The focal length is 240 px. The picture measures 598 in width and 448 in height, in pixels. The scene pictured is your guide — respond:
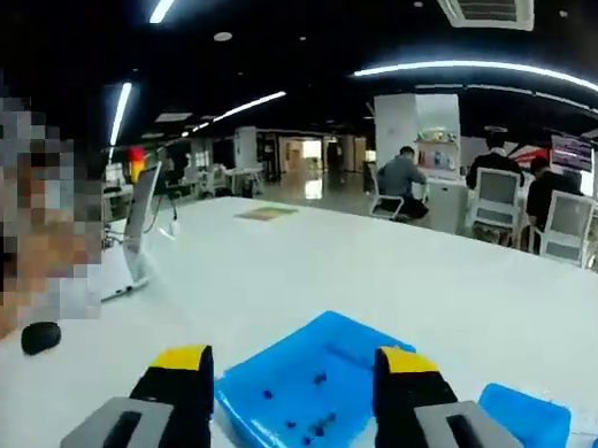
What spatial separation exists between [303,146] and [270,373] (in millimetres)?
5104

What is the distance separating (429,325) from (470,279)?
20.5 centimetres

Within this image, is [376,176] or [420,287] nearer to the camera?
[420,287]

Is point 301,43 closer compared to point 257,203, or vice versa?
point 257,203

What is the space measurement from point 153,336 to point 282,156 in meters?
5.044

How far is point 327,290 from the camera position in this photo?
1.397ft

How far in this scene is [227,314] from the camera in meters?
0.356

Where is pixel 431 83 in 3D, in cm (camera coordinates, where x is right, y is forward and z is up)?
(254.6, 357.5, 273.0)

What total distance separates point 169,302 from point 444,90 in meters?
5.329

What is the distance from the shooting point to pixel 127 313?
330mm

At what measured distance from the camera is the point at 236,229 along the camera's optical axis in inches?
31.66

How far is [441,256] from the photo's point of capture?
0.534 metres

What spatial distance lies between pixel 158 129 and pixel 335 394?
19.435ft

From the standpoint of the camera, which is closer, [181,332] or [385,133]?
[181,332]

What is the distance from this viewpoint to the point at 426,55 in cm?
247.9

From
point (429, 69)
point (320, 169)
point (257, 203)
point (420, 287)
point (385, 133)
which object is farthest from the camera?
point (320, 169)

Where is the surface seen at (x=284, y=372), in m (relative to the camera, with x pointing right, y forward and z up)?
(-0.015, 0.230, -0.163)

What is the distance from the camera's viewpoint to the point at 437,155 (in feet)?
10.194

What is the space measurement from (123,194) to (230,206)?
425.2 centimetres

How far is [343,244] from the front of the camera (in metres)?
0.650

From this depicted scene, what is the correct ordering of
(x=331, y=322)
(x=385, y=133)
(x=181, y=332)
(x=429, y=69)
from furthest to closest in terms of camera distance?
(x=385, y=133), (x=429, y=69), (x=181, y=332), (x=331, y=322)

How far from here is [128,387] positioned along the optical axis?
0.185 metres

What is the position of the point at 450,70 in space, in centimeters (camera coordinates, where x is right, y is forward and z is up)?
(257.4, 291.6, 264.7)
